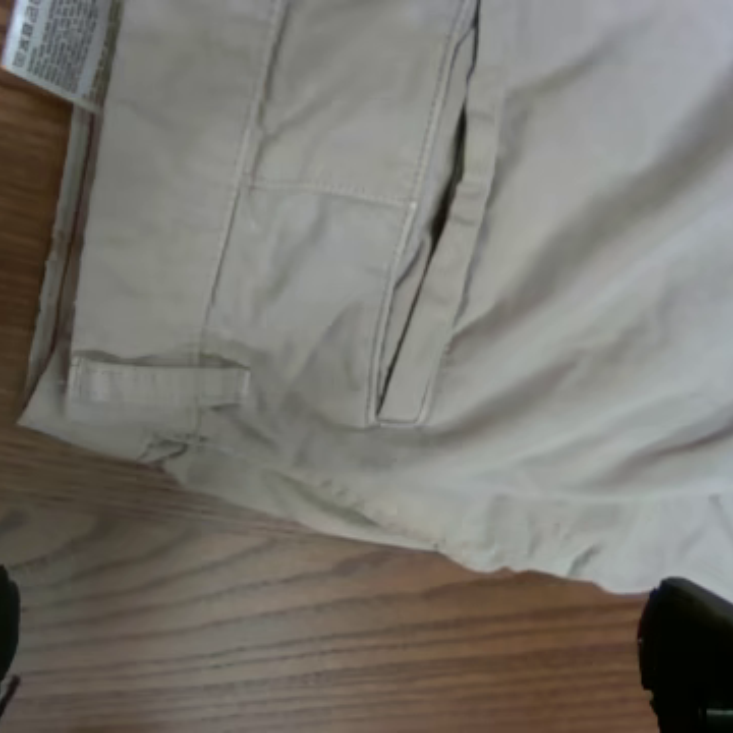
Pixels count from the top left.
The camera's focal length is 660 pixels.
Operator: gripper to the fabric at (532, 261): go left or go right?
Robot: right
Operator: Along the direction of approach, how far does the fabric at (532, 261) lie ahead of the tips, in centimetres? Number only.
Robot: 13.9
